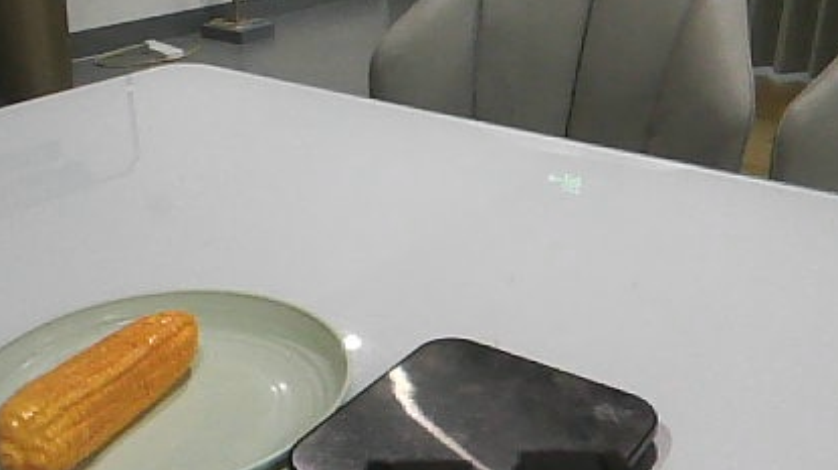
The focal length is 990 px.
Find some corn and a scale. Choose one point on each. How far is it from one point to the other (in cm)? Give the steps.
Corn: pixel (71, 408), depth ≈ 47.2 cm
Scale: pixel (471, 402), depth ≈ 48.8 cm
Offset across the image ≈ 18.9 cm
Depth offset = 48.8 − 47.2 = 1.6 cm
Total distance = √(offset across the image² + depth offset²) = √(18.9² + 1.6²) = 19.0 cm
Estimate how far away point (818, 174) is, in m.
1.057
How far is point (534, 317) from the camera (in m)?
0.643
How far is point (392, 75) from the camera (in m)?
1.243
